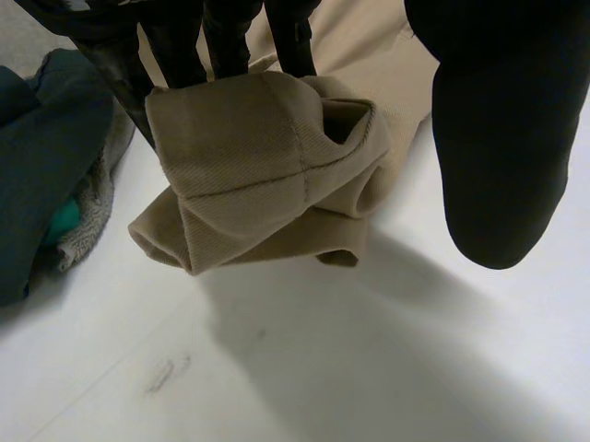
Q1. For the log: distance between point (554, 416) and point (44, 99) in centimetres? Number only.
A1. 38.1

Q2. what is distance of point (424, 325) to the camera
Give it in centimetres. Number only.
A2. 19.9

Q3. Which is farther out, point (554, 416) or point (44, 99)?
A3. point (44, 99)

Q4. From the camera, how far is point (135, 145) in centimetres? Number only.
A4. 35.1

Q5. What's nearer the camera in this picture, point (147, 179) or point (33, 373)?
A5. point (33, 373)

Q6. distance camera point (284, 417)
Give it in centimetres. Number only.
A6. 18.8

